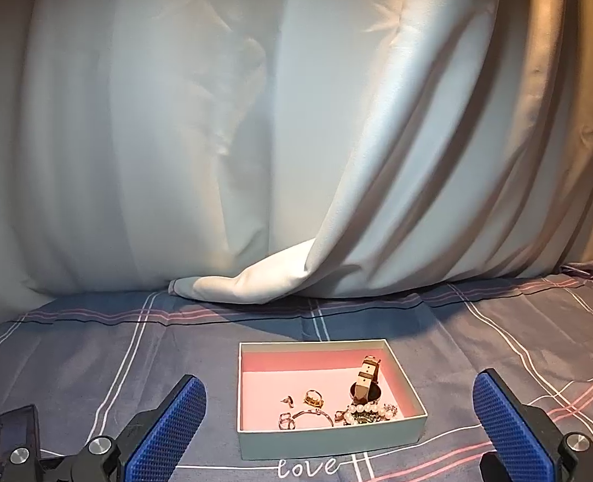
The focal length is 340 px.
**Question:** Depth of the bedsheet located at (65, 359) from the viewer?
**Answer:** 17 in

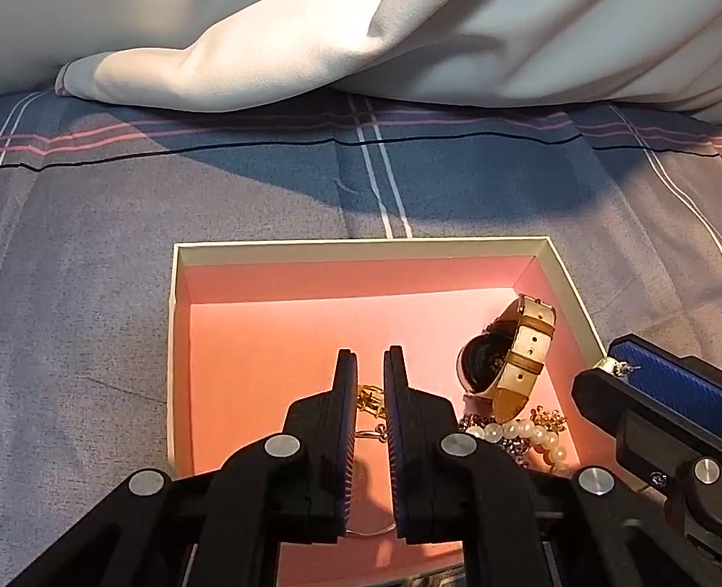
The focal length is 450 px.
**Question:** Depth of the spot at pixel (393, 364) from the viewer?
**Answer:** 5 in

